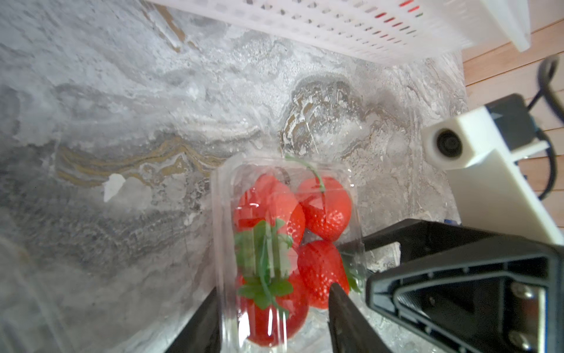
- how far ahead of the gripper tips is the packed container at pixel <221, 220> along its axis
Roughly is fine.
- 0.03 metres
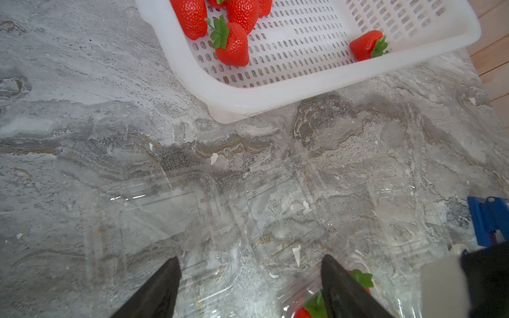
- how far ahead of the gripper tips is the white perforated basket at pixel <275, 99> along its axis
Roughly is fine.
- 0.05 metres
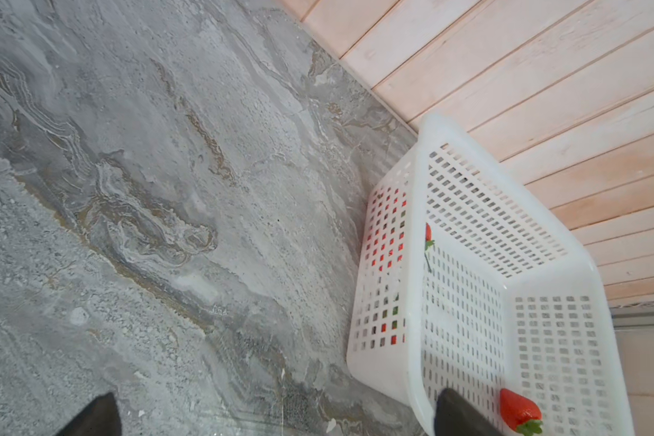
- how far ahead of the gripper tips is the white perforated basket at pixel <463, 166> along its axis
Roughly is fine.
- 0.28 metres
